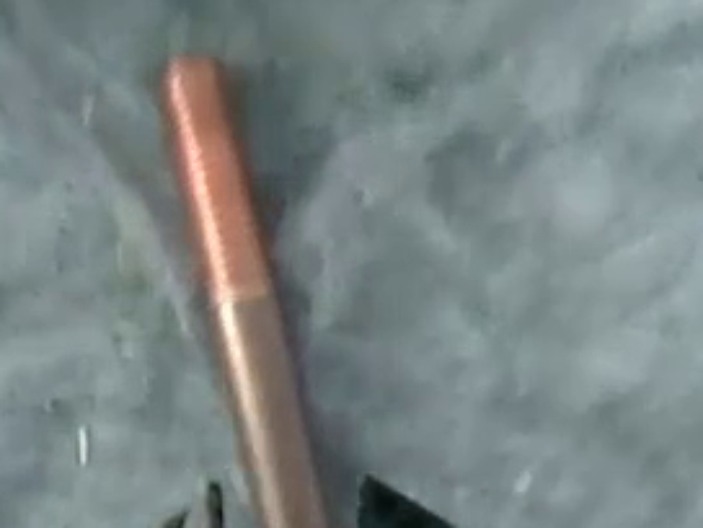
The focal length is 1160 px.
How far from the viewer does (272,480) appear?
145 millimetres

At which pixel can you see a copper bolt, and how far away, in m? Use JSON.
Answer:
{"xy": [239, 311], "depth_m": 0.146}

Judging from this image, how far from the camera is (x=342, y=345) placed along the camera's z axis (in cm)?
15.0

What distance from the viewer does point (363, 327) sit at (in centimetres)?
15.0

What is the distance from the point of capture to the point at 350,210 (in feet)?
0.49

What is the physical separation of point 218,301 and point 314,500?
0.092 ft

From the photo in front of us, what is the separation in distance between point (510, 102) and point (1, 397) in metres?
0.07

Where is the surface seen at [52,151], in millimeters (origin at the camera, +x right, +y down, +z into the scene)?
(-37, -14, 149)

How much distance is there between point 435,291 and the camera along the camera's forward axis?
0.15 m

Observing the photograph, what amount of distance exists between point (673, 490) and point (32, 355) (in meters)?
0.09

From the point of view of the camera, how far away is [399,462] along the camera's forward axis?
15.1cm

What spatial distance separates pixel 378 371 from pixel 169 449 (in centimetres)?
2.9

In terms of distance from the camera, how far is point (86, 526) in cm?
14.9

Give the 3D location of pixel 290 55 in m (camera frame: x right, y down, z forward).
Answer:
(-0.008, -0.026, 0.150)

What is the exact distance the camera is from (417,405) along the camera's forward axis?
151mm
